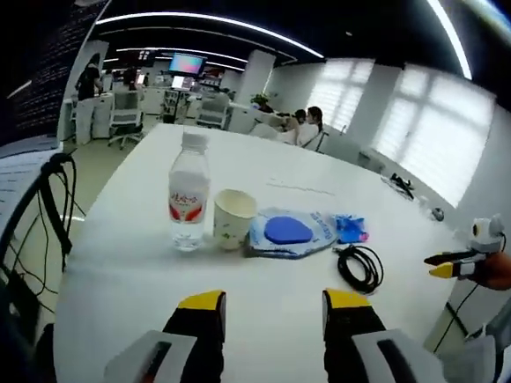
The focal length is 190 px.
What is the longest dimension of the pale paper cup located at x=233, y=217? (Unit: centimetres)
Roughly 9.7 cm at its longest.

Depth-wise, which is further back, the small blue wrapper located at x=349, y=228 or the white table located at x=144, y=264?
That would be the small blue wrapper.

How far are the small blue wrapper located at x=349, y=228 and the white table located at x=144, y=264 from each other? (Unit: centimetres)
Around 47.1 cm.

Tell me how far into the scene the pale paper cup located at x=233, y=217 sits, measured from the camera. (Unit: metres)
0.251 m, roughly.

